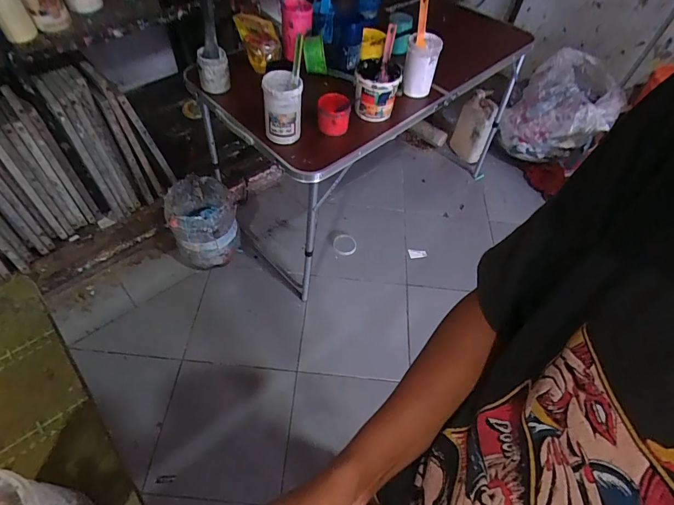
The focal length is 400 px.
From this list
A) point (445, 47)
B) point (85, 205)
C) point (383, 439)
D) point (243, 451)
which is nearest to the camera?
point (383, 439)

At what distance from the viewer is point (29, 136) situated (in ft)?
3.802

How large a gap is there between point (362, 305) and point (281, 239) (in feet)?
1.528

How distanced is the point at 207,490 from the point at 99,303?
75.0 cm

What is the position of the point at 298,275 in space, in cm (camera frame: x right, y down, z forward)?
(-15.4, 9.2, 160.1)

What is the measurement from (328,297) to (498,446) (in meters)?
1.261

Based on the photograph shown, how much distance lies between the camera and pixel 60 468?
392mm

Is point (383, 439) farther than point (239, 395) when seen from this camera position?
No

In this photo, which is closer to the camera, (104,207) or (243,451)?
(243,451)

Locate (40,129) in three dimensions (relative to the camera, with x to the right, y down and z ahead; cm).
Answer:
(-87.3, -36.2, 116.8)

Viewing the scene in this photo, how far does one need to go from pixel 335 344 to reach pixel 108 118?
106.0 cm

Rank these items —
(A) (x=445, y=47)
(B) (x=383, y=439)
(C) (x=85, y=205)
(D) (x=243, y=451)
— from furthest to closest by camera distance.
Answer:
(C) (x=85, y=205)
(D) (x=243, y=451)
(A) (x=445, y=47)
(B) (x=383, y=439)

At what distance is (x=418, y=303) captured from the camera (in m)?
1.598

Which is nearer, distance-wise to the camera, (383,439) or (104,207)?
(383,439)

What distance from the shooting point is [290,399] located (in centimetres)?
133.2

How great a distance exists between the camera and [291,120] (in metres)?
0.967

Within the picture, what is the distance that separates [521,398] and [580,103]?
70.56 inches

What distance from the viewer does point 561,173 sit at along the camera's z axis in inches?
76.03

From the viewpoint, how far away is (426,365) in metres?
0.394

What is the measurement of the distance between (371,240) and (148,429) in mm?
1085

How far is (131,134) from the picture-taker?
4.384 ft

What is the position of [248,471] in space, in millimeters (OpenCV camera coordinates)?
(-271, 671, 1214)

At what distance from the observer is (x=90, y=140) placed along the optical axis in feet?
4.090
